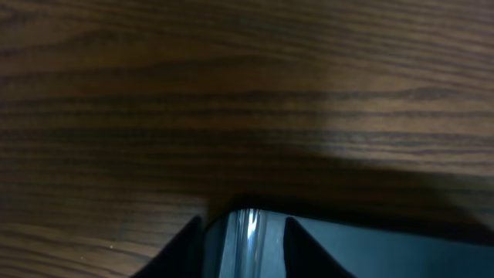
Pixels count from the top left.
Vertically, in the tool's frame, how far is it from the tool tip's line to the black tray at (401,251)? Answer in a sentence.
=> It's 5.0 cm down.
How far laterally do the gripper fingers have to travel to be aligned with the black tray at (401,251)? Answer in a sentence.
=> I'd say 9.3 cm to the right.
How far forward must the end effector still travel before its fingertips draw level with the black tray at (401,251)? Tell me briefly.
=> Approximately 3.7 cm.
